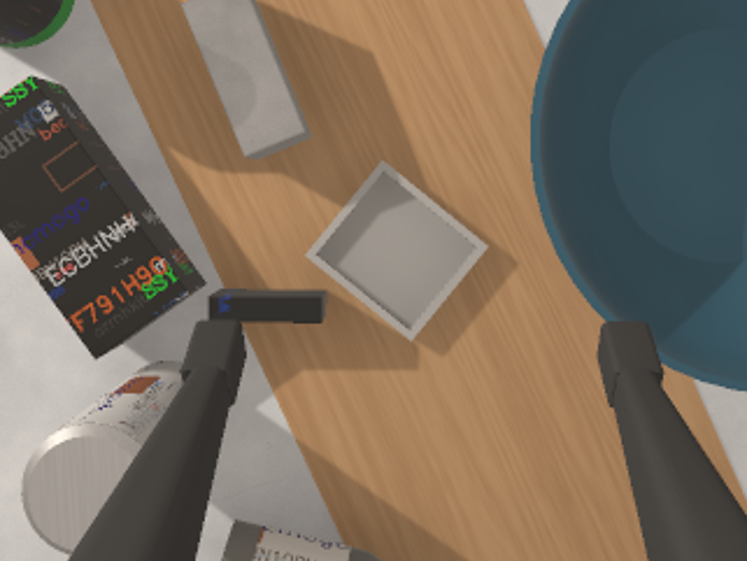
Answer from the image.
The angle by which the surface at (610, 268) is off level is 52 deg.
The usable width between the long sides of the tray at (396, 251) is 56mm.
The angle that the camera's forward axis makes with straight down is 6 deg.
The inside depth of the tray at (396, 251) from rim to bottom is 8mm.
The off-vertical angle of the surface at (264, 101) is 90 deg.
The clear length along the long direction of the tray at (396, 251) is 64mm.
